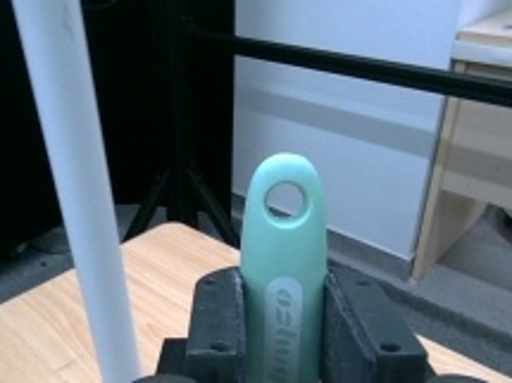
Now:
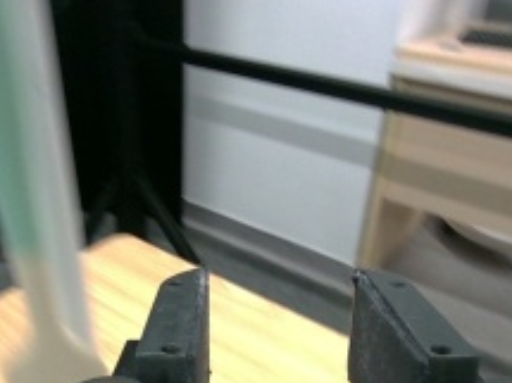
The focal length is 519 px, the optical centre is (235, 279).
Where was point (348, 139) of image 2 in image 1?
[406, 127]
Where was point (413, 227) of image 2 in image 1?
[473, 220]
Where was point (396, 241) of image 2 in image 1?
[454, 235]
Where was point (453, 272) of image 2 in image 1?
out of view
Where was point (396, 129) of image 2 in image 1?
[455, 116]
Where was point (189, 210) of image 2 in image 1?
[239, 203]
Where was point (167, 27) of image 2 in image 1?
[218, 19]
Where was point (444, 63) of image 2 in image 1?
[510, 44]
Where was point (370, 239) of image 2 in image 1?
[426, 232]
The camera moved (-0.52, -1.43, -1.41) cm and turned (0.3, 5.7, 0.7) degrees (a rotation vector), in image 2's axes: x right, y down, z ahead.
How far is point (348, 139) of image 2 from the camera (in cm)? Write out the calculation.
Same point in image 1: (406, 127)
Lens distortion: small
Without the rotation = (406, 127) rotated by (-0.3, -5.7, -0.7) degrees = (348, 132)
Shift in y = 132 - 139 = -7 px, too small to triangulate
Depth: about 148.3 cm
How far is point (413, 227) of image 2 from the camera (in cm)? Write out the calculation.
Same point in image 1: (473, 220)
Lens distortion: small
Without the rotation = (473, 220) rotated by (-0.3, -5.7, -0.7) degrees = (412, 223)
Shift in y = 223 - 227 = -4 px, too small to triangulate
Depth: about 202.6 cm
